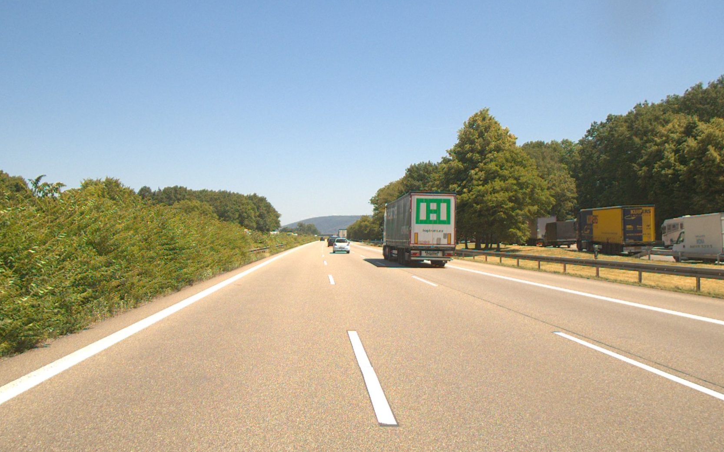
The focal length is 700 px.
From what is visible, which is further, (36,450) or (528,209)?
(528,209)

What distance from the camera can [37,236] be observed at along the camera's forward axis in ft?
34.7

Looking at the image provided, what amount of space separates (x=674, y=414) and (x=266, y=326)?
7265 millimetres

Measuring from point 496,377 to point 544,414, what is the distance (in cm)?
161

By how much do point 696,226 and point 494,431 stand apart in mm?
42276

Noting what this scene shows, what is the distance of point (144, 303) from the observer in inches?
624

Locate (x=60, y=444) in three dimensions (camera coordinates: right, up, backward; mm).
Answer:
(-2226, -1537, -5118)

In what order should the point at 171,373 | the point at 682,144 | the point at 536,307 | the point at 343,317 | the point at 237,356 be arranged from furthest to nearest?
the point at 682,144 > the point at 536,307 > the point at 343,317 > the point at 237,356 > the point at 171,373

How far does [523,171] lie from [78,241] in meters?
71.2

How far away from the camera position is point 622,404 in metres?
6.66

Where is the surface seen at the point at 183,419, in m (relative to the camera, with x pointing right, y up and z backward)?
(-1.54, -1.59, -5.98)

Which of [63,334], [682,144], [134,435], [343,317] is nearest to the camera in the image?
[134,435]

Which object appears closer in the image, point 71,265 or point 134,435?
point 134,435

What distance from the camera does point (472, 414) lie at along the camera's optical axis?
20.6ft

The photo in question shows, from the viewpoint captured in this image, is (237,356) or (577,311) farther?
(577,311)

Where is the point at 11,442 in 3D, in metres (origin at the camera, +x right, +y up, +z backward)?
(-2.65, -1.56, -5.23)

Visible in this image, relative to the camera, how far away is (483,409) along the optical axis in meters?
6.57

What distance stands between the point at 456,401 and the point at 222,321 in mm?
6925

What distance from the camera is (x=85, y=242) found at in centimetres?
1313

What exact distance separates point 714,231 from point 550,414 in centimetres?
3961

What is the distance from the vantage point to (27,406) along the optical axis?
20.7ft

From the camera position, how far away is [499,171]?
78.6m

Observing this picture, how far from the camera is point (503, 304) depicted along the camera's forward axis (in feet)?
55.6
